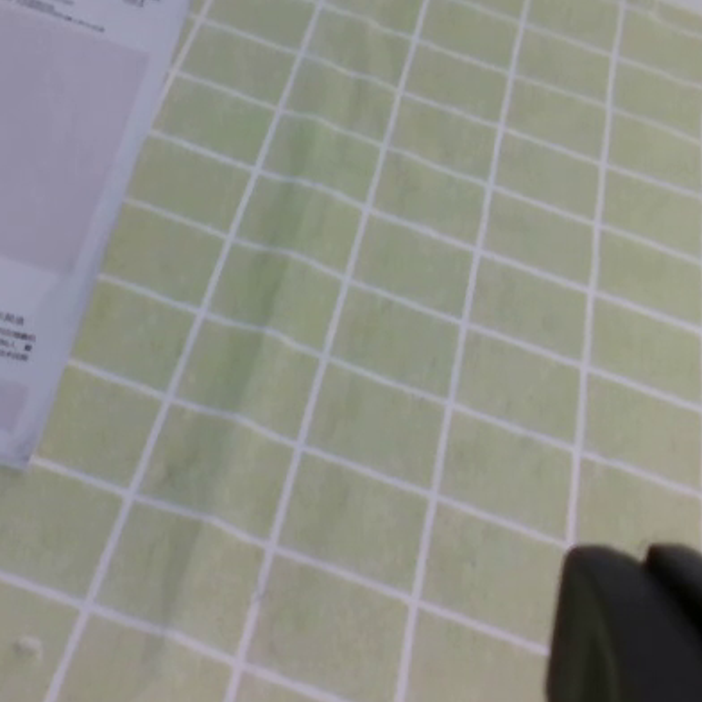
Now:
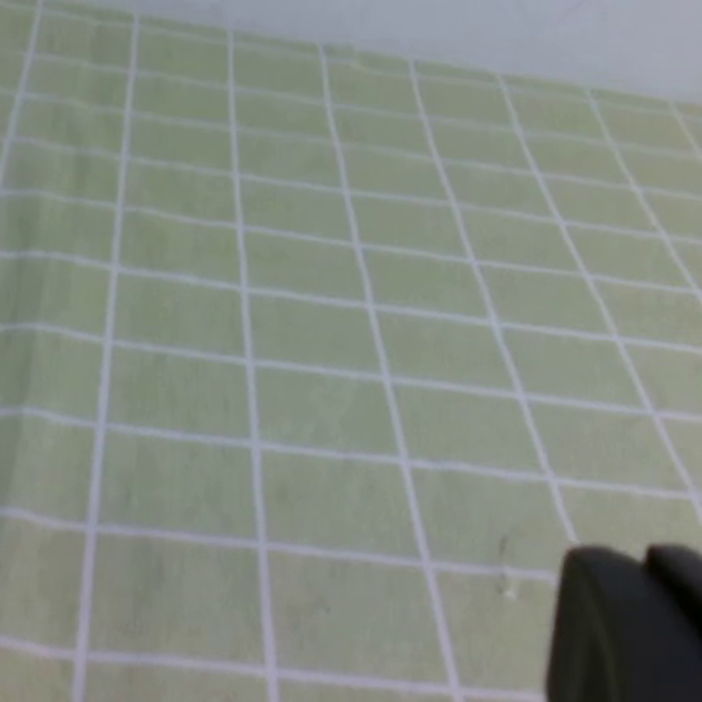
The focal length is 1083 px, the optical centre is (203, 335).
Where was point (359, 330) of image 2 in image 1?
[572, 314]
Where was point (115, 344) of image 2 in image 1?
[352, 284]
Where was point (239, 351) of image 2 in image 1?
[457, 313]
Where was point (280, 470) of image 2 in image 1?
[465, 433]
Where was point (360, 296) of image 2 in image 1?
[585, 279]
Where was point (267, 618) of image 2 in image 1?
[422, 557]
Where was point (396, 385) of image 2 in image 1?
[591, 376]
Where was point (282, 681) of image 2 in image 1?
[421, 611]
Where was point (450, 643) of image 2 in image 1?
hidden
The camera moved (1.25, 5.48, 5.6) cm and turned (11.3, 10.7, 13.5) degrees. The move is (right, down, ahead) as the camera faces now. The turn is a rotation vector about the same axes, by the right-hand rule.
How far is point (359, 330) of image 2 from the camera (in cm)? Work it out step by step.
Same point in image 1: (572, 314)
Lens distortion: small
Corrected for the turn = (572, 314) rotated by (-11.3, -10.7, -13.5) degrees = (371, 464)
Disparity in y = 464 - 330 = 134 px
Pixels from centre = 464 - 335 = 129 px
Depth = (focal length * move down - pixels from centre * move ahead) / disparity = (1083 * 5.48 - 129 * 5.6) / 134 = (5934.84 - 722.4) / 134 = 5212.44 / 134 = 38.9 cm
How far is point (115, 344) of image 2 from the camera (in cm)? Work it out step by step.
Same point in image 1: (352, 284)
Lens distortion: small
Corrected for the turn = (352, 284) rotated by (-11.3, -10.7, -13.5) degrees = (160, 487)
Disparity in y = 487 - 344 = 143 px
Pixels from centre = 487 - 335 = 152 px
Depth = (focal length * move down - pixels from centre * move ahead) / disparity = (1083 * 5.48 - 152 * 5.6) / 143 = (5934.84 - 851.2) / 143 = 5083.64 / 143 = 35.5 cm
